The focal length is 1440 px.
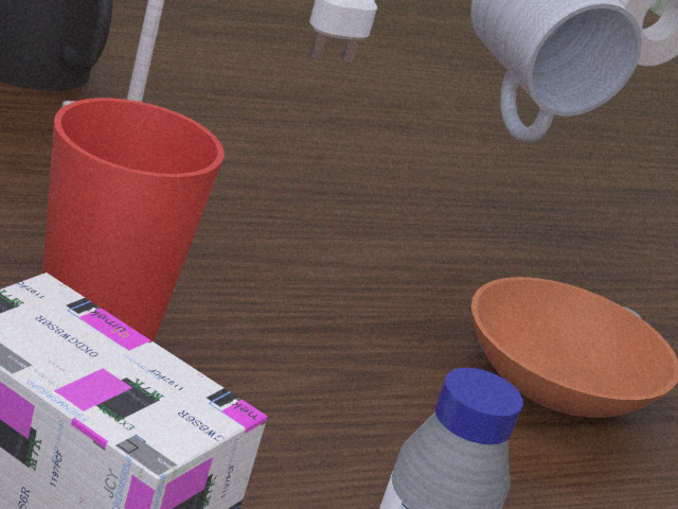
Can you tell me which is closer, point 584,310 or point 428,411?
point 428,411

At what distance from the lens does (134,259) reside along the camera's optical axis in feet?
2.102

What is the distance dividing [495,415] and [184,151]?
235 millimetres

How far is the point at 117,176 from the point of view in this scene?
0.616 meters

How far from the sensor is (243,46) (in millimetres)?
1117

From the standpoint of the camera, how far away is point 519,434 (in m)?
0.732

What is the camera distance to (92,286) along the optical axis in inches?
25.52

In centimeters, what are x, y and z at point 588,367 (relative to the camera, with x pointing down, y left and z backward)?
(6.3, -14.0, -80.5)

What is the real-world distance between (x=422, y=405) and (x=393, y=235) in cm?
18.6

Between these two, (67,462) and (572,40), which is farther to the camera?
(572,40)

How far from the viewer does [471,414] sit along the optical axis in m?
0.516

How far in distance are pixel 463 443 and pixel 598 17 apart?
0.456 metres

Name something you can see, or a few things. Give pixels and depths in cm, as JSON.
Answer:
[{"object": "bowl", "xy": [571, 347], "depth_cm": 81.4}, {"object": "bottle", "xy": [459, 448], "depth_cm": 52.3}, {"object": "plug", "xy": [341, 24], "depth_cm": 85.5}, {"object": "mug", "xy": [565, 59], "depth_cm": 92.0}]

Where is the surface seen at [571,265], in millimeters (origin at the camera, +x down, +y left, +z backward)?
(7, -150, -926)

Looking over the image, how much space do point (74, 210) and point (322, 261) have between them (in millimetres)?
234

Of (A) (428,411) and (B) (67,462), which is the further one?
(A) (428,411)

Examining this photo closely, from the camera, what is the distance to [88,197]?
24.63 inches

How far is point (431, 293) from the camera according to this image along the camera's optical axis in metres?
0.841
